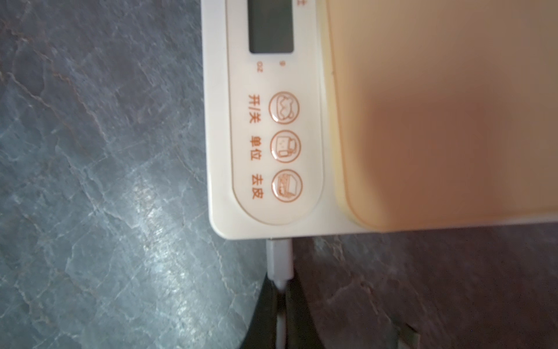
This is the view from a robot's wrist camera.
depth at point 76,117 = 9.6 centimetres.
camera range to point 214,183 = 7.5 centimetres.
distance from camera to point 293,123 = 7.6 centimetres.
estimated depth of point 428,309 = 9.8 centimetres.
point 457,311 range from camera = 9.9 centimetres.
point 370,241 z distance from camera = 9.8 centimetres.
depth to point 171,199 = 9.6 centimetres.
